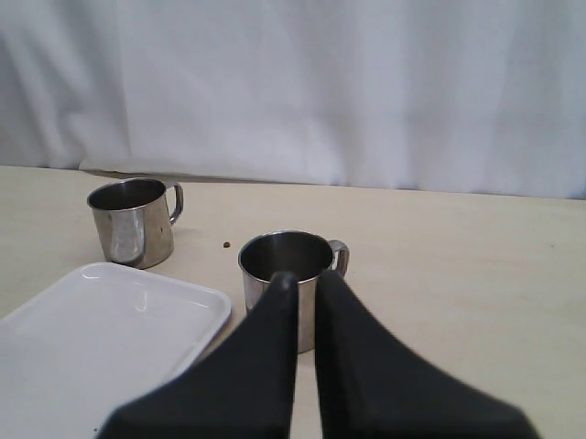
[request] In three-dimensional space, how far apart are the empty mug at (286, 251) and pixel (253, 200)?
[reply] 0.256 metres
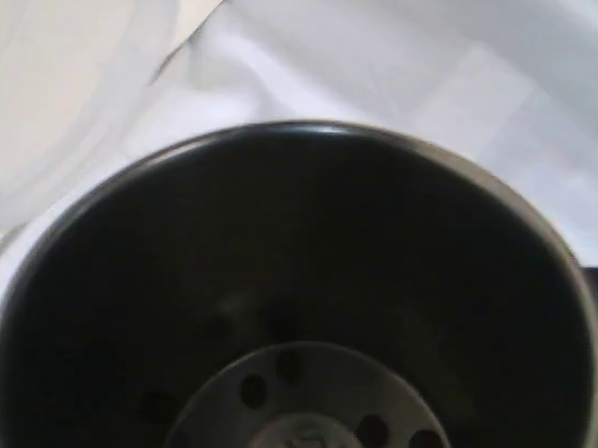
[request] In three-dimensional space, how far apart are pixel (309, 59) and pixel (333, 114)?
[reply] 0.062 metres
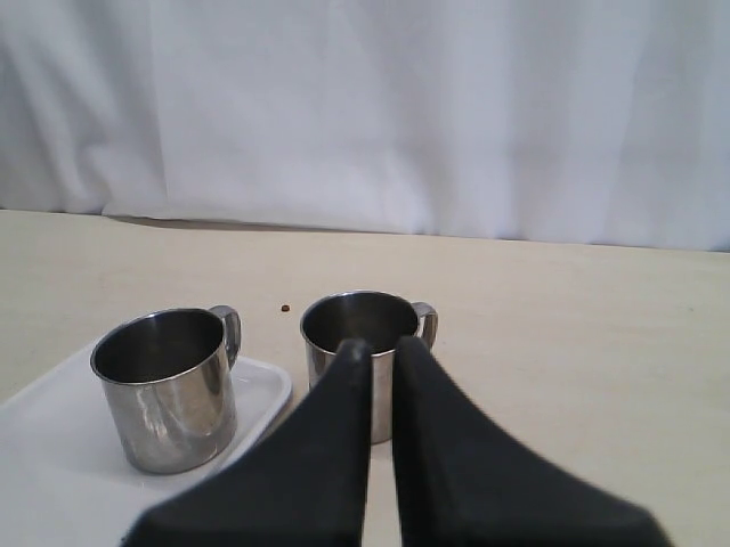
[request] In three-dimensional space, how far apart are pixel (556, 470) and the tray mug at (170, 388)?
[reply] 0.321 metres
